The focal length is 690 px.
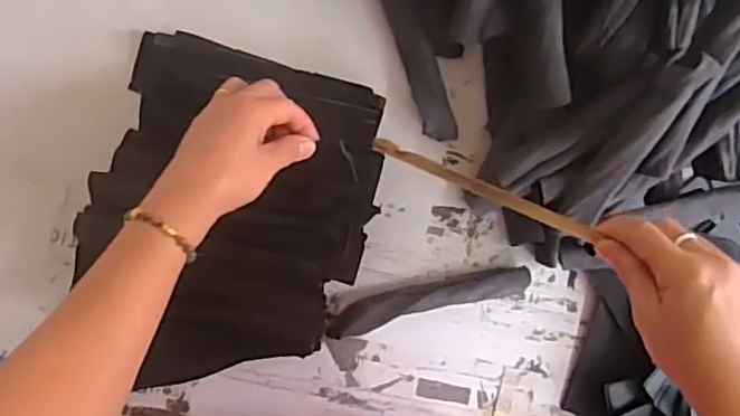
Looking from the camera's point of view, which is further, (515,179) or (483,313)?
(483,313)

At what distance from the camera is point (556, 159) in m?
0.571

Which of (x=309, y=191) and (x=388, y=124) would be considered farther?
(x=388, y=124)

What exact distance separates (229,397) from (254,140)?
253 mm

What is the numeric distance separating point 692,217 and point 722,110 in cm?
11.4

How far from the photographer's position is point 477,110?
0.634 m

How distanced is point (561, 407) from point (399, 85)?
13.37 inches

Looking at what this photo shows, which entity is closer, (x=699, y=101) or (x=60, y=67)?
(x=699, y=101)

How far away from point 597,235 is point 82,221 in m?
0.383

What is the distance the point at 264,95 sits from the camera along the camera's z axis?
0.505 meters

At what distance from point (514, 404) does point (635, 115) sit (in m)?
0.288

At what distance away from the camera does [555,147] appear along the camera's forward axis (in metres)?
0.573

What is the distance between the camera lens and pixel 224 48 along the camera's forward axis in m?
0.586

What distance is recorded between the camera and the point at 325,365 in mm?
620

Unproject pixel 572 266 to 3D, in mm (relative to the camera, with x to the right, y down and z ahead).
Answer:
(193, 56, 654)

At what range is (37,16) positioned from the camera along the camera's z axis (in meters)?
0.580

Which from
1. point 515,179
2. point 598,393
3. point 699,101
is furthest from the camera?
point 598,393

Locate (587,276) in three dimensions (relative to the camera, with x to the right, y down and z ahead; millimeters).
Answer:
(205, 65, 649)

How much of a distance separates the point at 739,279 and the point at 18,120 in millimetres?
559

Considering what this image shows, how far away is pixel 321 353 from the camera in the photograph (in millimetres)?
620

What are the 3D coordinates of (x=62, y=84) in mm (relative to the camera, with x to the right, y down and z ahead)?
(-261, -105, 583)

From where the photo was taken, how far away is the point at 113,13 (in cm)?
58.5

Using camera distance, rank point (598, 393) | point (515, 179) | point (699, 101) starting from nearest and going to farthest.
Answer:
point (699, 101), point (515, 179), point (598, 393)
